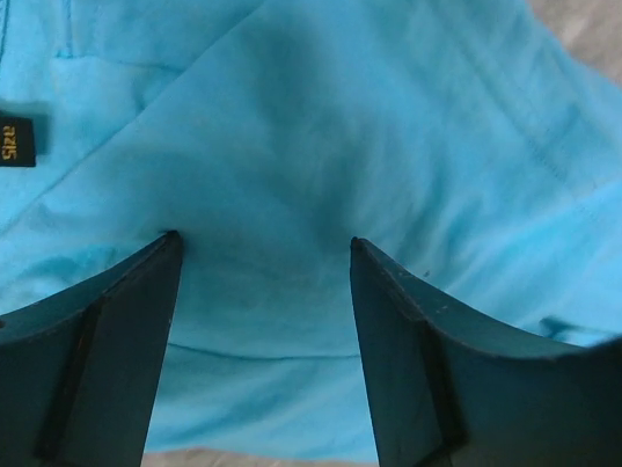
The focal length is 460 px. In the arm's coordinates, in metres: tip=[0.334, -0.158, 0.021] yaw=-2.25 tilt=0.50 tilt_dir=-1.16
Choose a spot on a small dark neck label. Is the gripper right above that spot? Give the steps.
Small dark neck label: pixel (1, 137)
Going straight down, the gripper lands at: (264, 245)
Offset right in the picture ~ -0.070 m
Offset up in the picture ~ 0.042 m
Picture right, in the arm's axes = (cos(yaw), sin(yaw)) = (cos(-2.25), sin(-2.25)) = (-0.628, -0.778)
Picture up, in the arm's axes = (-sin(yaw), cos(yaw)) = (0.778, -0.628)
Move = offset right * picture right + offset up * picture up = -0.070 * (-0.628, -0.778) + 0.042 * (0.778, -0.628) = (0.077, 0.028) m
Target = tip + move = (0.334, -0.158) + (0.077, 0.028) = (0.411, -0.130) m
Length of the move = sqrt(0.077**2 + 0.028**2) = 0.082 m
Lined up (within 0.02 m)? 0.082 >= 0.02, so no
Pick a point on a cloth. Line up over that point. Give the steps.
Cloth: pixel (275, 87)
Going straight down, the gripper lands at: (264, 245)
Offset right in the picture ~ 0.003 m
Offset up in the picture ~ 0.052 m
Picture right, in the arm's axes = (cos(yaw), sin(yaw)) = (cos(-2.25), sin(-2.25)) = (-0.628, -0.778)
Picture up, in the arm's axes = (-sin(yaw), cos(yaw)) = (0.778, -0.628)
Move = offset right * picture right + offset up * picture up = 0.003 * (-0.628, -0.778) + 0.052 * (0.778, -0.628) = (0.039, -0.035) m
Target = tip + move = (0.334, -0.158) + (0.039, -0.035) = (0.373, -0.193) m
Length of the move = sqrt(0.039**2 + (-0.035)**2) = 0.052 m
Already lined up (within 0.02 m)? 0.052 >= 0.02, so no
